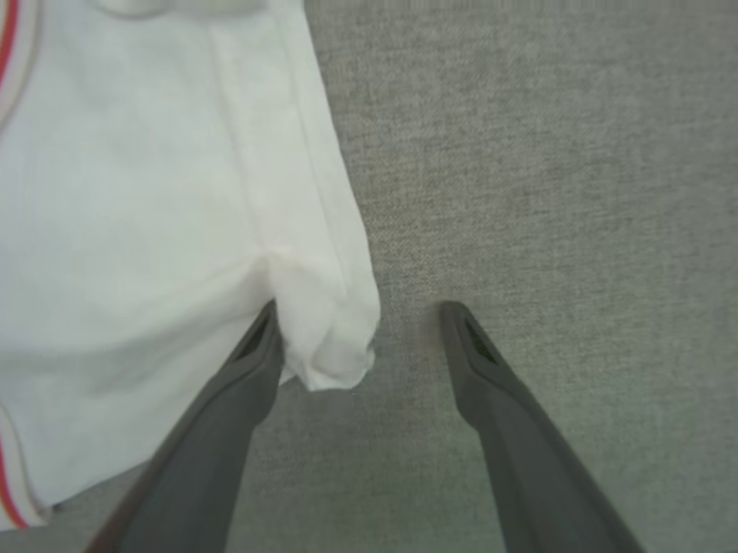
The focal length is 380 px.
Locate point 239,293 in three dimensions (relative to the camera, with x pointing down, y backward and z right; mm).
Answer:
(4, -92, -32)

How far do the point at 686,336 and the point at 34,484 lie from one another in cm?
18.1

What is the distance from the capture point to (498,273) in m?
0.09

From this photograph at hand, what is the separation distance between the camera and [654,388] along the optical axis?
103 mm

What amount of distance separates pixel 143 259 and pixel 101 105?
0.04m

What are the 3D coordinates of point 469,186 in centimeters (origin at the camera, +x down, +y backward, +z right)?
(-2.2, -9.1, 2.4)

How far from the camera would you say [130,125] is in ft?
0.28

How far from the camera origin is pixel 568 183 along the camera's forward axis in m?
0.09

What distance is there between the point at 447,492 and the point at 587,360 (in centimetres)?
5.0

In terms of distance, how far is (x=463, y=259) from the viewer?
93 mm

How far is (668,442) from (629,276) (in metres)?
0.05

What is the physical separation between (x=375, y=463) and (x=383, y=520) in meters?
0.02

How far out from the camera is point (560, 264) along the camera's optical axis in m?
0.10

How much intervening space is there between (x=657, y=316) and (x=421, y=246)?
0.214ft

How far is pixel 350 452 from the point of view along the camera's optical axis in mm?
97

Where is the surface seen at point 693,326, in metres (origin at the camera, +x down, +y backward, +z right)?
(0.013, -0.101, 0.086)

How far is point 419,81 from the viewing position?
8.8cm

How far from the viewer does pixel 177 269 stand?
89 mm
